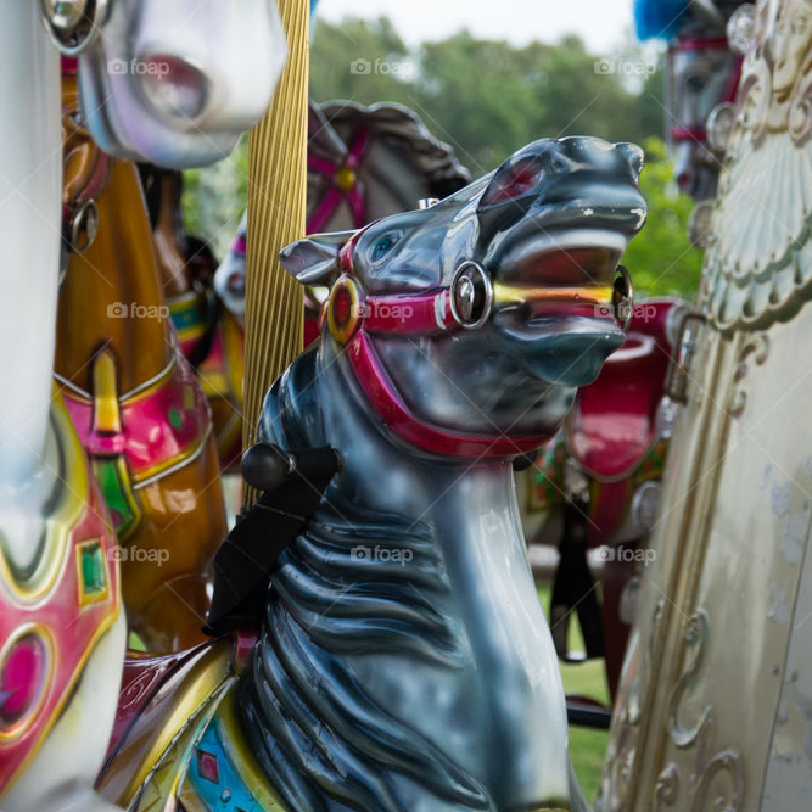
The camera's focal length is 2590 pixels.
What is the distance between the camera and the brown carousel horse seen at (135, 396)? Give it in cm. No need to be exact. 227 cm
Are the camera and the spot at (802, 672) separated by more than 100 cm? yes
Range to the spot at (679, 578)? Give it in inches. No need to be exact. 95 in
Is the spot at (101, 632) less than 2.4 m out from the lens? yes
